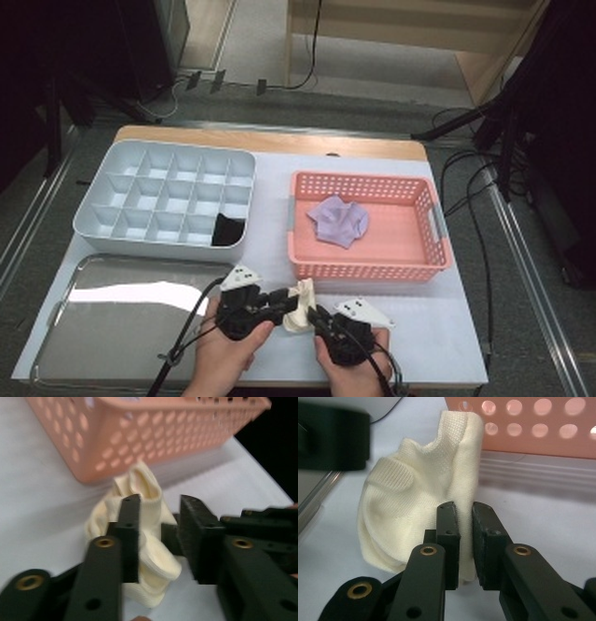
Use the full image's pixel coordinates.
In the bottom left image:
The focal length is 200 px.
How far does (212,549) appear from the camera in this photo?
0.260 ft

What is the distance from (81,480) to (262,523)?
0.470ft

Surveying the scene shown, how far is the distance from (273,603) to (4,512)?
14.8 cm

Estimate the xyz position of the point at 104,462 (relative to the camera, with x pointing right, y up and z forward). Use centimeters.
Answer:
(-3.6, 3.6, 15.8)

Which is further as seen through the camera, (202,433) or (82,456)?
(202,433)

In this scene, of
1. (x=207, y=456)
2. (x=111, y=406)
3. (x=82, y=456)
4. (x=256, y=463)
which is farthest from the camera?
(x=256, y=463)

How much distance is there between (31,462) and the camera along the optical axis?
15.5cm

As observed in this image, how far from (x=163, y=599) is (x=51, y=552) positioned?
0.088 meters

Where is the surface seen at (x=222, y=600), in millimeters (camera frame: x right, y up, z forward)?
(26, -33, 73)

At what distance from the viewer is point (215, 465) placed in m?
0.294

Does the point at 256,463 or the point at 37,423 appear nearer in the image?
the point at 37,423

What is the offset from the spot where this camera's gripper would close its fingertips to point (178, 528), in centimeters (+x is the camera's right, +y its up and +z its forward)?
(1.3, -1.0, 1.1)

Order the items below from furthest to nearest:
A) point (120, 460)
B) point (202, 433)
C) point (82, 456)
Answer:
point (202, 433), point (120, 460), point (82, 456)

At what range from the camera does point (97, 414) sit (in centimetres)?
11.5

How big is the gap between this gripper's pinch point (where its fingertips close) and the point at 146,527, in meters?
0.022

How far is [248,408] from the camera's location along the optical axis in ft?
0.784

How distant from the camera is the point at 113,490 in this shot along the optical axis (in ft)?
0.498

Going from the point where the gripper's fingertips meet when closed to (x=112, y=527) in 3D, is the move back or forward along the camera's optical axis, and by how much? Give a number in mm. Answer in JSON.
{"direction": "back", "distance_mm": 30}

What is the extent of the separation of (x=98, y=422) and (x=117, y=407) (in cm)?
1.7

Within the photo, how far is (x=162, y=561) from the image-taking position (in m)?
0.106

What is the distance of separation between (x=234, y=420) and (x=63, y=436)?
8.24 inches

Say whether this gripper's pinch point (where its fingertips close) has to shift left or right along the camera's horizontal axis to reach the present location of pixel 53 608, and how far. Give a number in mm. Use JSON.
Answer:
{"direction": "left", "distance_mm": 32}

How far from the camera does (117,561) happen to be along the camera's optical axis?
0.061 m

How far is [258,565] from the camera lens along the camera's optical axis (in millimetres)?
62

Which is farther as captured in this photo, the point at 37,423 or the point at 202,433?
the point at 202,433

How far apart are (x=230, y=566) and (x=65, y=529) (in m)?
0.114

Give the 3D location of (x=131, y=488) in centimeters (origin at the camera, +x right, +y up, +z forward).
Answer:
(-1.3, 1.5, 14.2)
